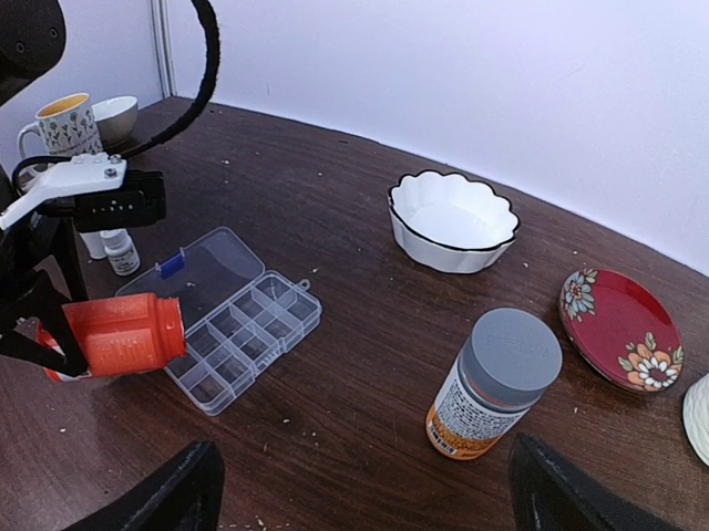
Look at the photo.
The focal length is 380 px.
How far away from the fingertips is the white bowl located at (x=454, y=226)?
350mm
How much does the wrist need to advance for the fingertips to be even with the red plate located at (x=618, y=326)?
203mm
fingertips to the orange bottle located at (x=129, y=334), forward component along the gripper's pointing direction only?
105mm
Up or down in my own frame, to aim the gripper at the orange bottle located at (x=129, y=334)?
down
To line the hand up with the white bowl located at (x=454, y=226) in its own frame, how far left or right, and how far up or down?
104mm to the right, 40mm down
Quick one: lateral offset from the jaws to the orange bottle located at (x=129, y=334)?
147mm to the left
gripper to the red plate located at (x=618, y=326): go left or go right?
right
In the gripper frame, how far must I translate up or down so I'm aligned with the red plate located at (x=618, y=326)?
100mm down
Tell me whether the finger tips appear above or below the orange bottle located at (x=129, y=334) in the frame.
below
